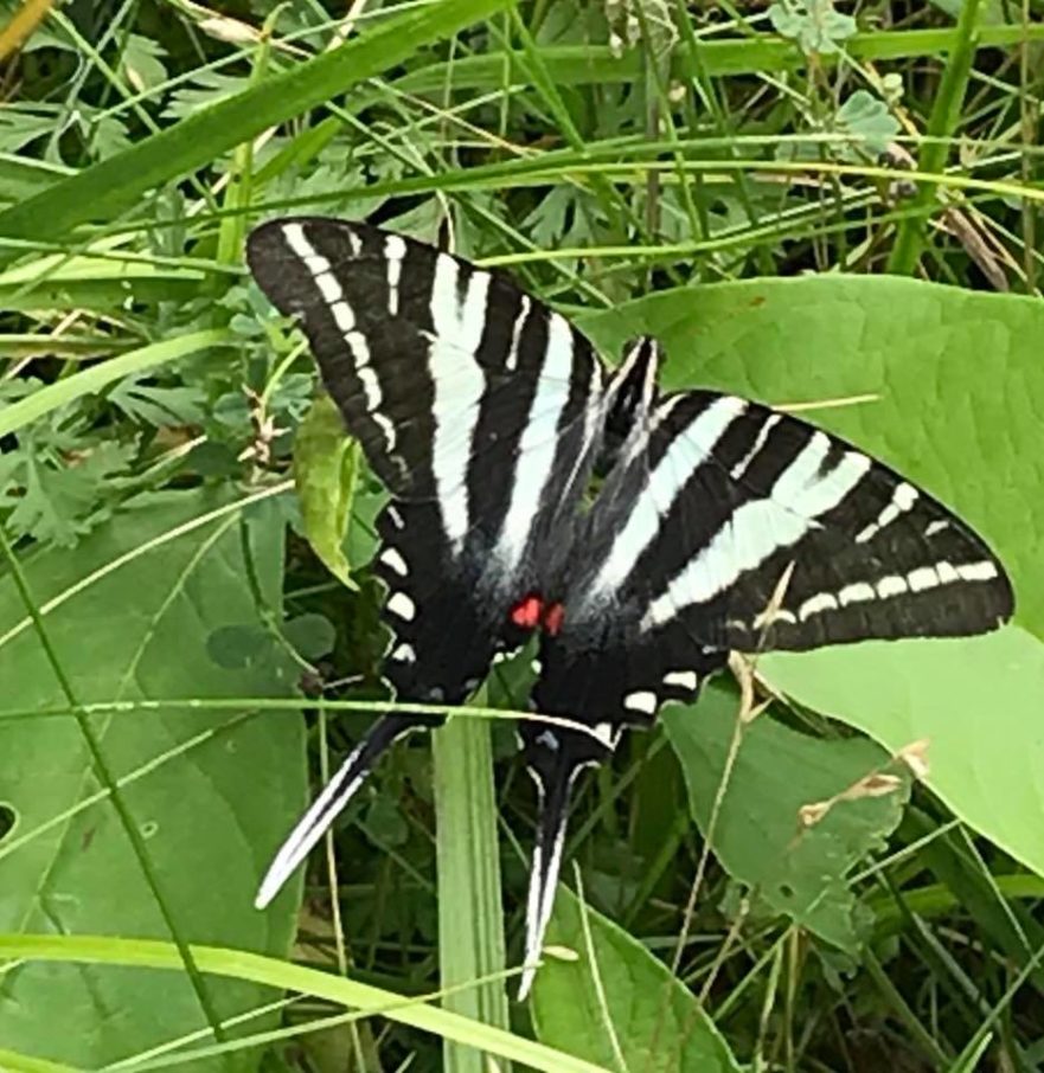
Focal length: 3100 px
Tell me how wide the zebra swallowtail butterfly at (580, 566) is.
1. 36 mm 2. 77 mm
2
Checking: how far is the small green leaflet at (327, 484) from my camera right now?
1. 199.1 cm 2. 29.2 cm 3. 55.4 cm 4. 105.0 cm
2
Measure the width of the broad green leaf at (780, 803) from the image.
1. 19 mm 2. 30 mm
1
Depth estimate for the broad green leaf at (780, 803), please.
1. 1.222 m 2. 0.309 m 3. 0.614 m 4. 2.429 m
2
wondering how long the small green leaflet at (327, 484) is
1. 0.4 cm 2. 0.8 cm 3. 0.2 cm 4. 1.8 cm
4
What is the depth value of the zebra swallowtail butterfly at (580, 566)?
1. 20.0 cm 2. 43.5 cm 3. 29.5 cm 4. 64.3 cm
3
